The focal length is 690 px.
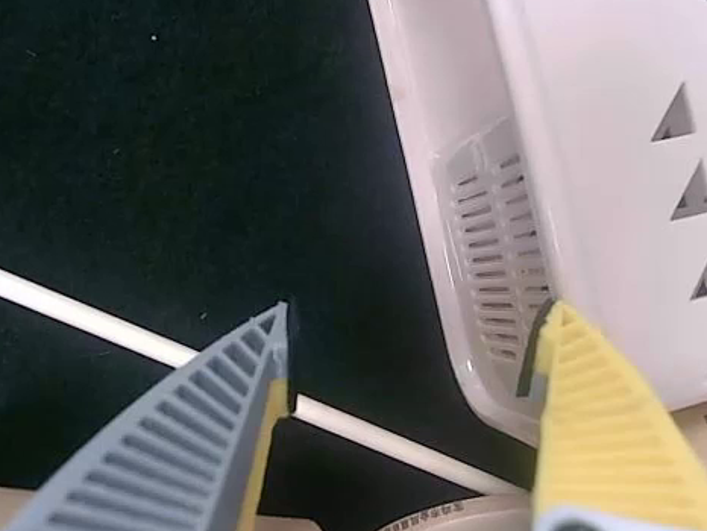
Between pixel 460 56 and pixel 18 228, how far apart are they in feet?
0.407

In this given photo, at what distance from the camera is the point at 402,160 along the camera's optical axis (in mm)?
196

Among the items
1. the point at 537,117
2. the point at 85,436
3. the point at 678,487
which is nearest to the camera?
the point at 678,487

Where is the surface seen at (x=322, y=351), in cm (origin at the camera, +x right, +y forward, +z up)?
(-0.8, 18.8, -2.3)

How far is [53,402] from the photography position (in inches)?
6.90

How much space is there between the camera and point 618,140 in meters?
0.141

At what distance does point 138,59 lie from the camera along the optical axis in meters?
0.184

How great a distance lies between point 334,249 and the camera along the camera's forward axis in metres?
0.190

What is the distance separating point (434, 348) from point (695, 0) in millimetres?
107

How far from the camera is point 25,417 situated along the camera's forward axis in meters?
0.174

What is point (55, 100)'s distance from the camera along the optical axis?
7.06 inches

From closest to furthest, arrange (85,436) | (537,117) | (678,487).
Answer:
(678,487), (537,117), (85,436)

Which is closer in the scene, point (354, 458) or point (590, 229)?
point (590, 229)

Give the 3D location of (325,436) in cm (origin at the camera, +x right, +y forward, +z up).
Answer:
(-0.7, 18.7, -4.5)

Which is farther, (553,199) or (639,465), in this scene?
(553,199)

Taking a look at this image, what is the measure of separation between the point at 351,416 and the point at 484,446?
1.54 inches

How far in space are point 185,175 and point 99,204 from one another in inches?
0.90

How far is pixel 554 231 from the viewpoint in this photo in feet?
0.457

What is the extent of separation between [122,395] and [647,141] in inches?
5.44

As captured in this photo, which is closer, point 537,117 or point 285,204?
point 537,117

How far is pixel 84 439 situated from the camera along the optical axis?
17.6cm

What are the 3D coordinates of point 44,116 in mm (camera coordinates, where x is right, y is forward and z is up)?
(-80, 178, 39)
